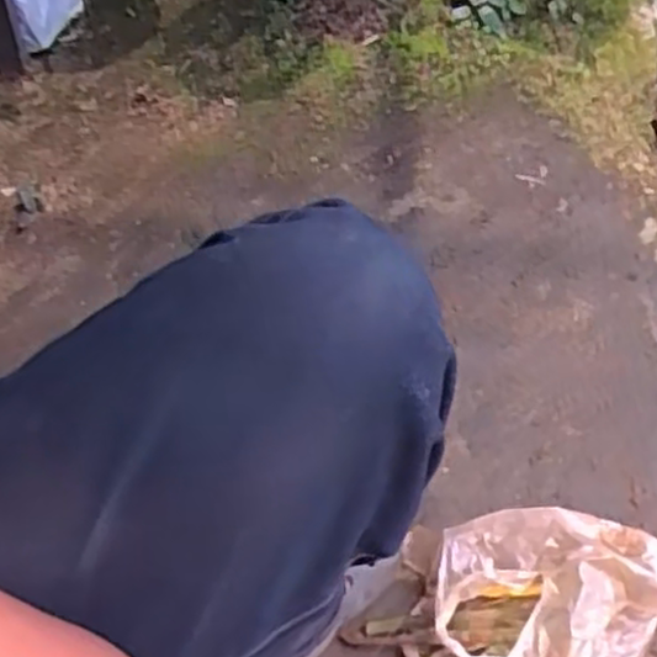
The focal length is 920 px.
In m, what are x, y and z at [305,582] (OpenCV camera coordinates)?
(-0.010, 0.110, 0.396)

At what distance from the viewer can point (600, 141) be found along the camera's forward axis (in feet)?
3.583

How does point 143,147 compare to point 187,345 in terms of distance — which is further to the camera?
point 143,147

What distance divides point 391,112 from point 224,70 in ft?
0.662

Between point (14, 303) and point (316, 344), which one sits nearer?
point (316, 344)

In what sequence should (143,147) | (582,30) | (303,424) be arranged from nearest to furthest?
(303,424), (143,147), (582,30)

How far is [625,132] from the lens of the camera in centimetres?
113.2

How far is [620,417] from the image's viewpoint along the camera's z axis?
90.8 cm

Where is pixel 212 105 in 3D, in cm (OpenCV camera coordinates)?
(-13.4, -25.8, 107.1)

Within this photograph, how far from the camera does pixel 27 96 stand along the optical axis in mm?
1053

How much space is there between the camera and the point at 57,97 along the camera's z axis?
41.63 inches

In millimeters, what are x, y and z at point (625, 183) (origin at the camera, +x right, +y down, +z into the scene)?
(345, -169, 1073)

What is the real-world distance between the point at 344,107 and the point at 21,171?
14.62 inches

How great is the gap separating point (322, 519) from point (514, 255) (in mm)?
675

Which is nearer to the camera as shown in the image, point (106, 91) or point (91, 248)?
point (91, 248)

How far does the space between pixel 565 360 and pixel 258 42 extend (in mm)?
527

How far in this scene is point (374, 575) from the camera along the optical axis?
78.6 cm

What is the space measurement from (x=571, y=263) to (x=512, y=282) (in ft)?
0.235

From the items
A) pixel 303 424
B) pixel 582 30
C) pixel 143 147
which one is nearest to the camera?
pixel 303 424

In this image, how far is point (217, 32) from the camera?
1.116 m

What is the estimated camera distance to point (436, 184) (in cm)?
103.2

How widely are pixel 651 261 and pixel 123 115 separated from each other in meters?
0.612

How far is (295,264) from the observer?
1.263 ft
